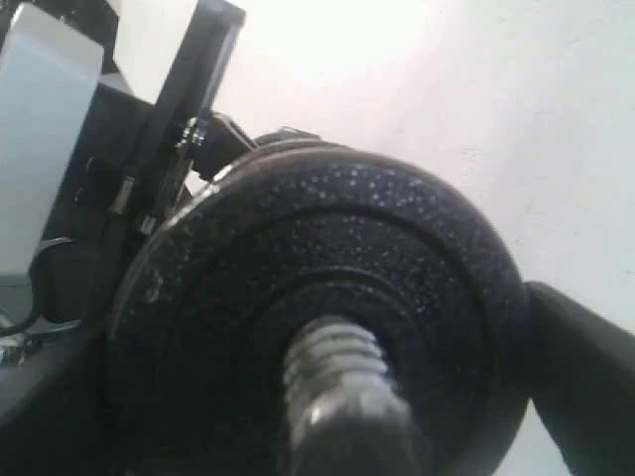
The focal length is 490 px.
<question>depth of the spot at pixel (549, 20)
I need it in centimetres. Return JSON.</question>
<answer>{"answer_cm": 24.1}</answer>
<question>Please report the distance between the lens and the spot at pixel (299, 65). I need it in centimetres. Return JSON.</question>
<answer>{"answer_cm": 42.3}</answer>
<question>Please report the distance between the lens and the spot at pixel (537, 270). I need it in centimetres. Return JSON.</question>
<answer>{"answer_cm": 23.1}</answer>
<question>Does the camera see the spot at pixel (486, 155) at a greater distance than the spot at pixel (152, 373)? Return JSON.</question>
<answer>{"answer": true}</answer>
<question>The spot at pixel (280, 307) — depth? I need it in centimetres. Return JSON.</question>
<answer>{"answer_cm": 7.9}</answer>
